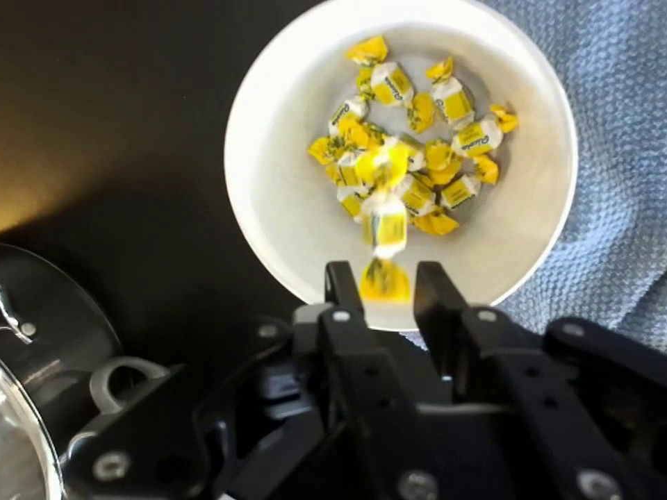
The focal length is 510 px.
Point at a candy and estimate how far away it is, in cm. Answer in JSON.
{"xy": [448, 91], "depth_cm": 25.7}
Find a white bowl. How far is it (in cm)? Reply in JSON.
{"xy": [300, 230], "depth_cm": 29.2}
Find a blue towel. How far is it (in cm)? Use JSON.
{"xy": [640, 53], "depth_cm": 24.0}
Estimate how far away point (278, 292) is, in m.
0.378
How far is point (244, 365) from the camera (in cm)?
10.7
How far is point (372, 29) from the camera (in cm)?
24.6
